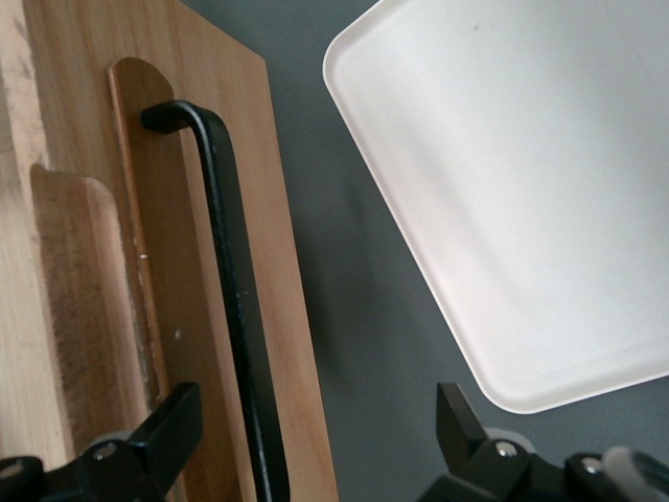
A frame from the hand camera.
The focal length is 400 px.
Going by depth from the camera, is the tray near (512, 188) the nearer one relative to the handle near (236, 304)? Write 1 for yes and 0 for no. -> 0
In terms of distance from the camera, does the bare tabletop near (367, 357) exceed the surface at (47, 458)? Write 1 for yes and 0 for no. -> 1
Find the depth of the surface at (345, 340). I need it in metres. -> 0.418
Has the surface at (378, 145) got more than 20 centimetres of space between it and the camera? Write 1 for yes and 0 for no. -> 1
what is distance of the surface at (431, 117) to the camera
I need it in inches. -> 14.3
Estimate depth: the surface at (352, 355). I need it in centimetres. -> 41.6
